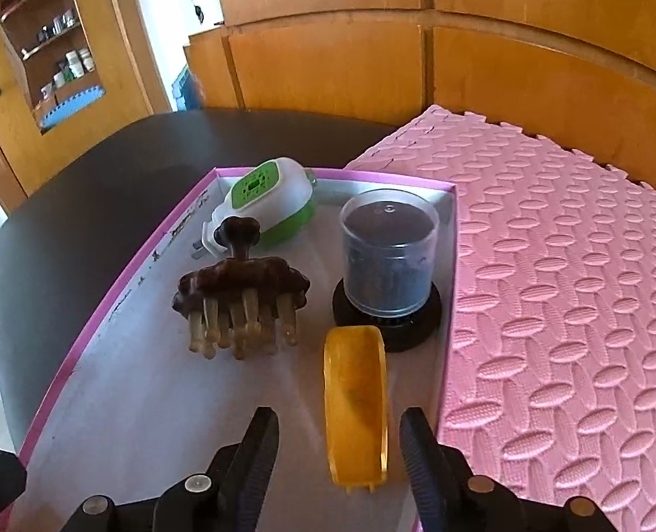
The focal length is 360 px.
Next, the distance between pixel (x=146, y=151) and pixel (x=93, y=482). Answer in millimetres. 571 millimetres
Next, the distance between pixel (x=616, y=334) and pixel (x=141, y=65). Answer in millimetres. 2048 millimetres
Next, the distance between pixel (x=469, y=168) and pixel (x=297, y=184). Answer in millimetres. 174 millimetres
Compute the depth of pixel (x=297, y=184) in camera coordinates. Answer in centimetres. 20 centimetres
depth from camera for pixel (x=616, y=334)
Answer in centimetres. 16 centimetres
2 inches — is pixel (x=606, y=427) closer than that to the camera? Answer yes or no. no
